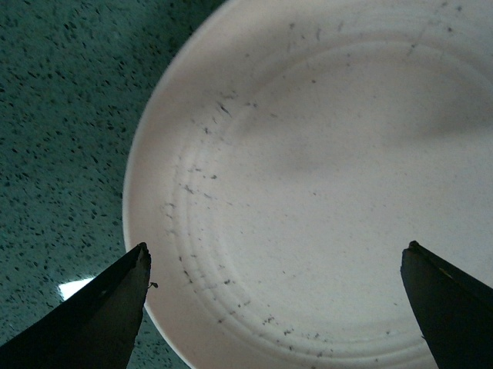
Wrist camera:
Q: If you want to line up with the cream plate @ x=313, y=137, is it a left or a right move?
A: right
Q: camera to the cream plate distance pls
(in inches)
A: 5.7 inches
